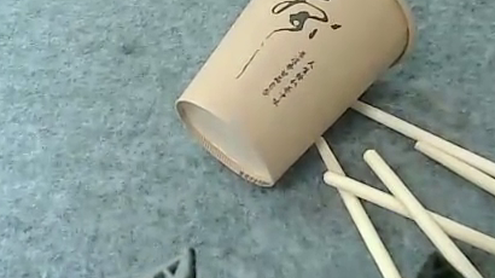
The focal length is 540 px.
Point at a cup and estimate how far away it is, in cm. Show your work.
Position in the image: (298, 57)
Edge pixels: (239, 16), (350, 105)
Apparent span = sqrt((350 - 239)^2 + (105 - 16)^2) = 142 px
Physical span: about 5.4 cm
Depth = focal length * physical span / apparent span = 540 * 5.4 / 142 = 20.5 cm
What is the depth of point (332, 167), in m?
0.221
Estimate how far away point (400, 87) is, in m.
0.239
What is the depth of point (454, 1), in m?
0.259
